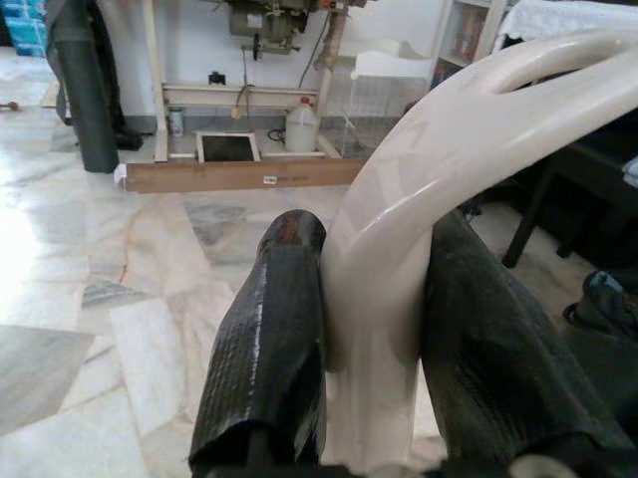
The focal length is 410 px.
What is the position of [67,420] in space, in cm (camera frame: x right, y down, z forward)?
(-48.3, 36.8, 76.9)

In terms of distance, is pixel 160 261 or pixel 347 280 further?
pixel 160 261

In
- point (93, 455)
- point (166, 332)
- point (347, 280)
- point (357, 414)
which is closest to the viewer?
point (347, 280)

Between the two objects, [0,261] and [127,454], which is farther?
[0,261]

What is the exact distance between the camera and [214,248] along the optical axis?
1252 mm

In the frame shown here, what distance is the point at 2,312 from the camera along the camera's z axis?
956mm

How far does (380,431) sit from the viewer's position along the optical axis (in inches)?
3.55

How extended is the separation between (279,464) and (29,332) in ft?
3.579

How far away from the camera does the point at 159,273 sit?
1.126 meters

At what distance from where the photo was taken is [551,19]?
120.0 cm

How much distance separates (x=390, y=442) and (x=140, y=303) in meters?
1.056

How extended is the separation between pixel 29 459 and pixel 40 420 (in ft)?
0.237

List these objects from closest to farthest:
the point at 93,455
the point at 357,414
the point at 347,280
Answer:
1. the point at 347,280
2. the point at 357,414
3. the point at 93,455

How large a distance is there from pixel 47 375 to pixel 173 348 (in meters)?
0.251

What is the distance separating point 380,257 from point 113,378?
955 millimetres

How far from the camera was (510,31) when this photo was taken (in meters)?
1.305

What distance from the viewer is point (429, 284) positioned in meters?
0.068

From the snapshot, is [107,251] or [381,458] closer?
[381,458]

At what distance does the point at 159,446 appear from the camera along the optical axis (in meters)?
0.747

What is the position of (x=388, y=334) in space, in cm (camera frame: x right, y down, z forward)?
(1.3, 1.9, 7.2)

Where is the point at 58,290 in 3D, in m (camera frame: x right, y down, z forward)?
(-0.670, 0.155, 1.030)

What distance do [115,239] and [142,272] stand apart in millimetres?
190

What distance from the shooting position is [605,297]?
34.21 inches
